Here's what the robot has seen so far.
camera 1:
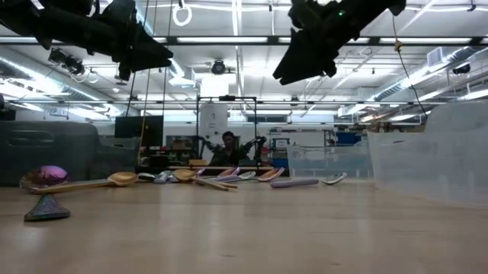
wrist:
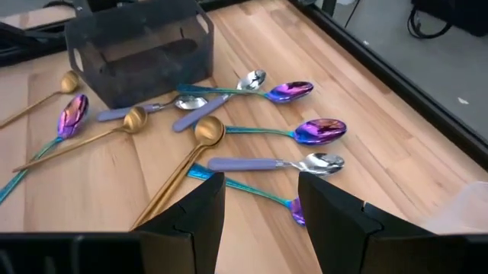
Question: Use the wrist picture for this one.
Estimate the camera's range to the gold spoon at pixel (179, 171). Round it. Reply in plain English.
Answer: The gold spoon at pixel (179, 171) lies at roughly 32 cm from the camera.

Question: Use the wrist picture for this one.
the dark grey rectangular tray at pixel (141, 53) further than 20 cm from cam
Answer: yes

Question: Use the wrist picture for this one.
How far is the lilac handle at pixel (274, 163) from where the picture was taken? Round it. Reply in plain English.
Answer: The distance between the lens and the lilac handle at pixel (274, 163) is 32 cm.

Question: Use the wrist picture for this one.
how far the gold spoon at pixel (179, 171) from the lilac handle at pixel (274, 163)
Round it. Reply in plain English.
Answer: In the real scene, the gold spoon at pixel (179, 171) and the lilac handle at pixel (274, 163) are separated by 12 cm, point to point.

